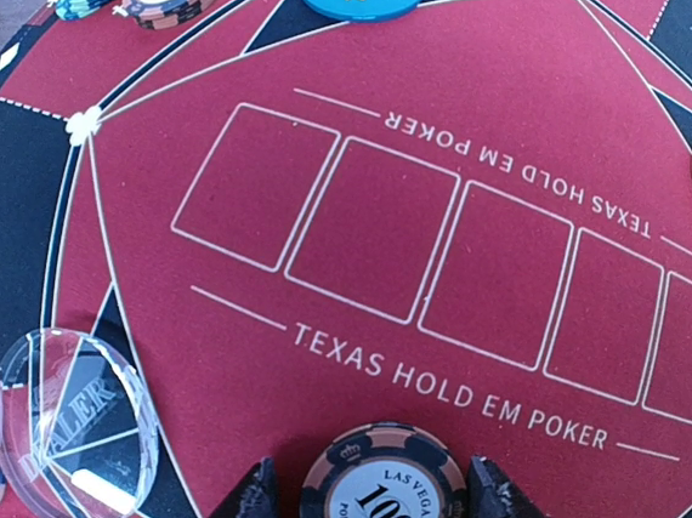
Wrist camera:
Question: Find the distance between the spot at pixel x=332, y=440 and the spot at pixel x=376, y=115. Give it in cm. Round it. Number only.
Answer: 9

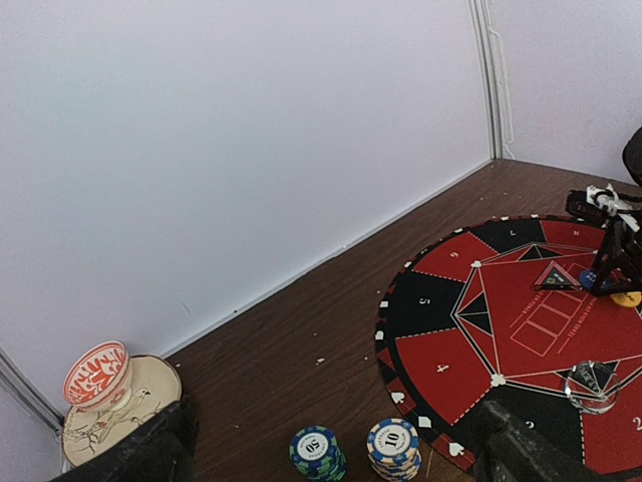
Question: Find the distance between the spot at pixel x=163, y=106 and the spot at pixel x=87, y=303. Give it in cm. Round it. Number only.
Answer: 29

